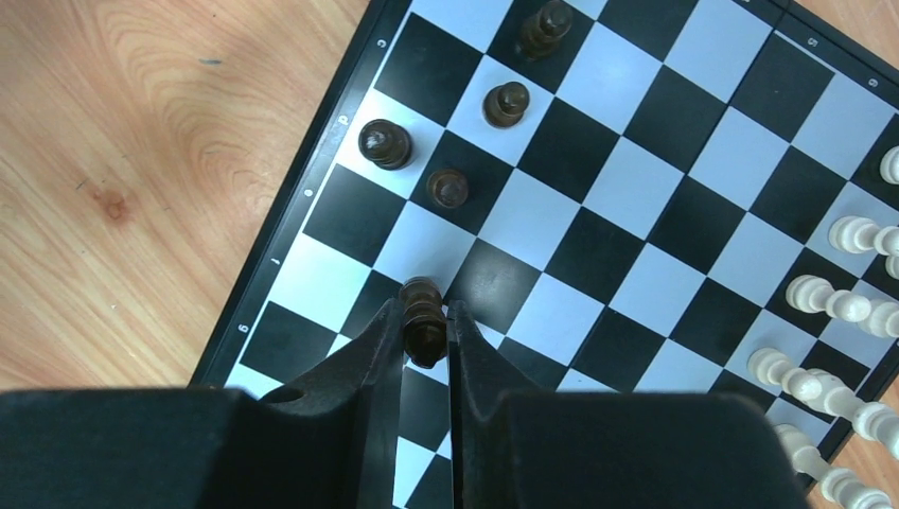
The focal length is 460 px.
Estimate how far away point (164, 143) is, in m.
0.190
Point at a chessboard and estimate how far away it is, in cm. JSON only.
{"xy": [666, 185], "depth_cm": 18.6}
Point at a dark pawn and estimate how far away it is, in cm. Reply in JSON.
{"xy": [385, 142], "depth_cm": 13.3}
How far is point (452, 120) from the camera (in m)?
0.177
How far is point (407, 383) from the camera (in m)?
0.197
